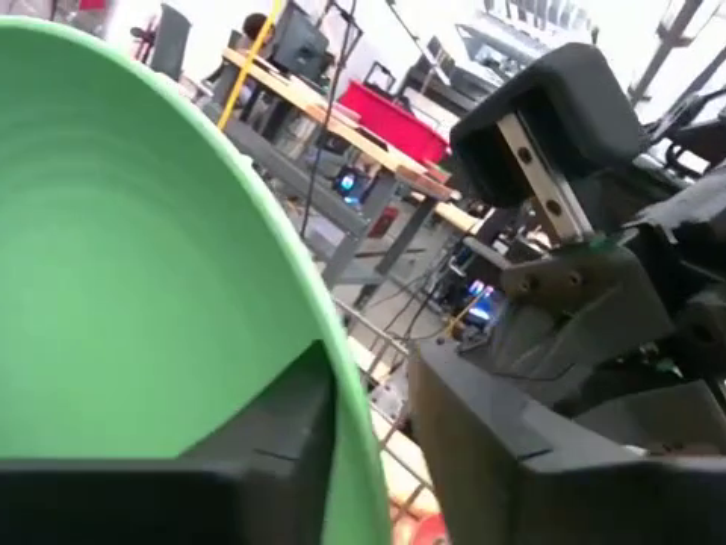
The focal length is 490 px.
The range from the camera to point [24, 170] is 5.6 inches.
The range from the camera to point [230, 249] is 4.8 inches.
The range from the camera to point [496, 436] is 2.5 inches.
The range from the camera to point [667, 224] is 6.1 inches.
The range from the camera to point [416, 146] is 102.7 inches.
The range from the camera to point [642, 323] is 5.6 inches.
